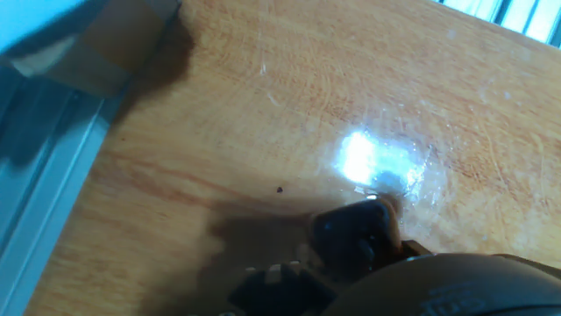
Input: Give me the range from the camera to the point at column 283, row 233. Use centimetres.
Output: 29 centimetres
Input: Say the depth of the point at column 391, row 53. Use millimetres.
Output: 296 millimetres
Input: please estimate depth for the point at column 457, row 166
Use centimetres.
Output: 29 centimetres
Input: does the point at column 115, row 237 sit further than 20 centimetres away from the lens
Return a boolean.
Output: true
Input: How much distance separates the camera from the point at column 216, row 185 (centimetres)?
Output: 30 centimetres
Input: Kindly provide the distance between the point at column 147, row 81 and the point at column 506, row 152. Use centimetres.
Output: 27 centimetres
